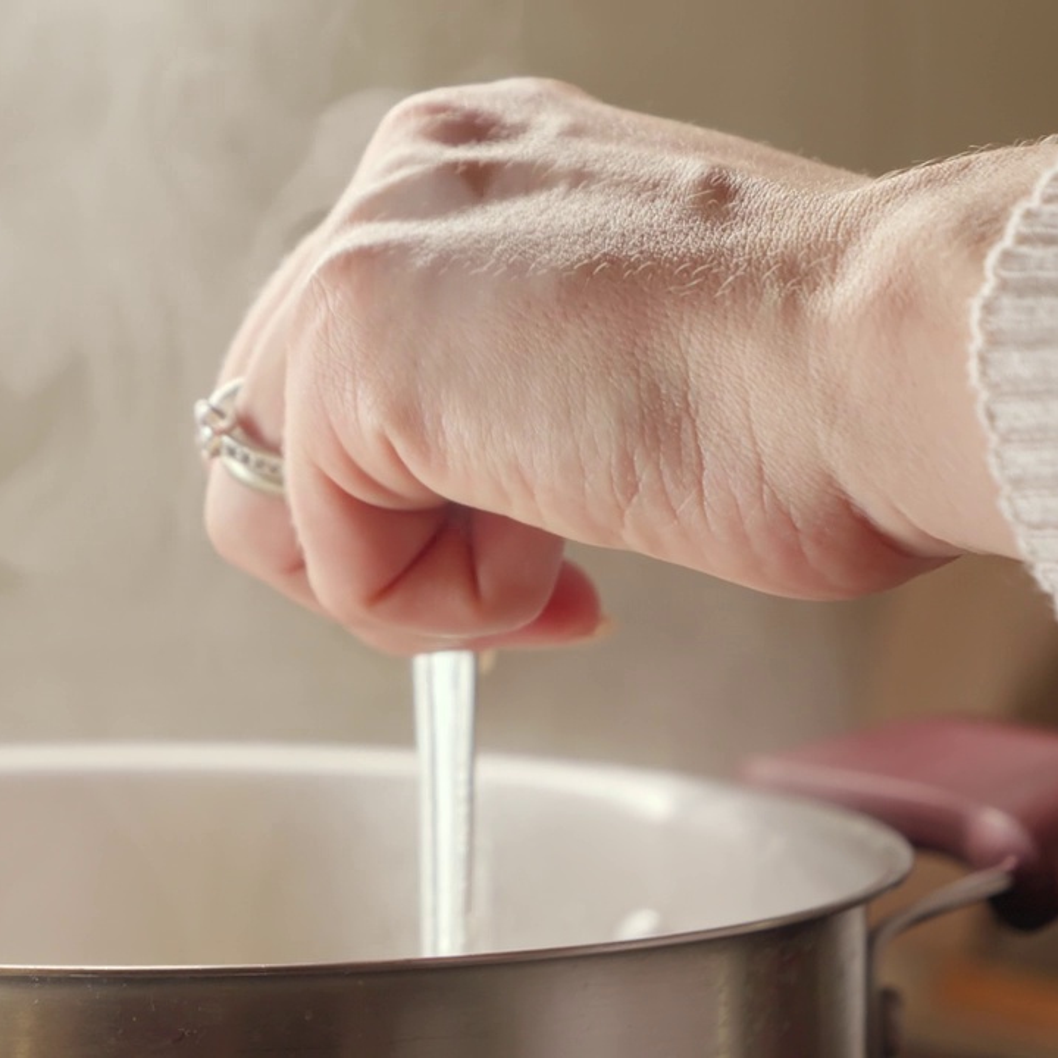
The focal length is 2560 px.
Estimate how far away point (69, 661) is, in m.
0.570
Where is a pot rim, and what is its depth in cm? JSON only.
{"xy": [65, 754], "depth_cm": 44.8}
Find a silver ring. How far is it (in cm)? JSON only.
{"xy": [235, 441], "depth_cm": 37.4}
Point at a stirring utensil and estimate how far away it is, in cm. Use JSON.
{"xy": [444, 797], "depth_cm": 37.8}
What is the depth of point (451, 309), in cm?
32.1
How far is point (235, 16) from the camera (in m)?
0.535
